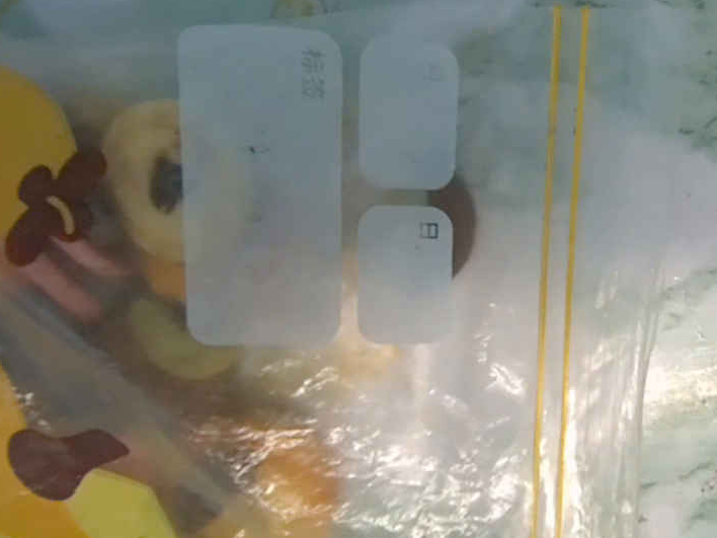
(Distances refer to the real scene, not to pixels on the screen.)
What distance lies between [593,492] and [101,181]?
131 mm

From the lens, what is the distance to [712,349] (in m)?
0.140

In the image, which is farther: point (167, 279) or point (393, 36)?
point (167, 279)

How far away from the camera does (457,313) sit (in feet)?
0.518

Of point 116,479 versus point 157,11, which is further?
point 116,479

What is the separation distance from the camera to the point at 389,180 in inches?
5.63

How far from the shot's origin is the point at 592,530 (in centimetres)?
16.4

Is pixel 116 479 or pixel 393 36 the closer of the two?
pixel 393 36

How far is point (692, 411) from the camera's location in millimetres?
146

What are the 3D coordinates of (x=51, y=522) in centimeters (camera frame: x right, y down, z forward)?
(-7.1, 5.8, 19.2)

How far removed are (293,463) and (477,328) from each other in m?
0.058

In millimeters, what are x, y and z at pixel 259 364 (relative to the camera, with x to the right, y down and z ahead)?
(-21, 21, 172)

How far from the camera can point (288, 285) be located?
148 millimetres

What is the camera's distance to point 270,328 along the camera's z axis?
0.149m

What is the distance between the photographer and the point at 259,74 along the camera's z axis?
0.140m

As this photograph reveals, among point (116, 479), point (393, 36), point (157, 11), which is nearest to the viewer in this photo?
point (393, 36)

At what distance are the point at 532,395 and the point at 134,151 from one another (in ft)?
0.327

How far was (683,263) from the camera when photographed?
138 mm

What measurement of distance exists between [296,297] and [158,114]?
0.147ft

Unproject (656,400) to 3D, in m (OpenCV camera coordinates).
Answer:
(0.070, 0.029, 0.149)

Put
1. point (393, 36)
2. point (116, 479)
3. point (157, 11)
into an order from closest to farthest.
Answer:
1. point (393, 36)
2. point (157, 11)
3. point (116, 479)

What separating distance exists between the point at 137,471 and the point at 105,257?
50mm

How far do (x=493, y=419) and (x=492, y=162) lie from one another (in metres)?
0.060
